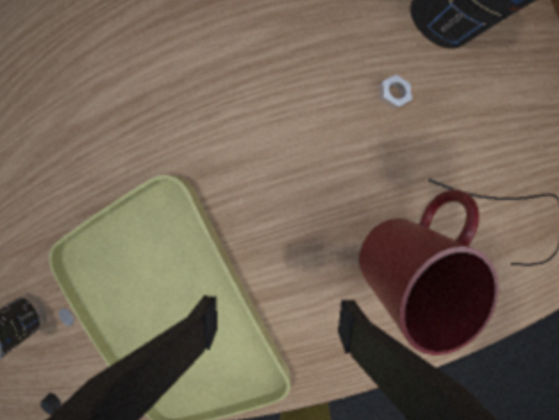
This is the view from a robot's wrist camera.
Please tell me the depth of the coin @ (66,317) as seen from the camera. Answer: 29 cm
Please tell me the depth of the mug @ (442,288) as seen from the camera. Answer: 24 cm
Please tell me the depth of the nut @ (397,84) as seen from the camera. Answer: 25 cm
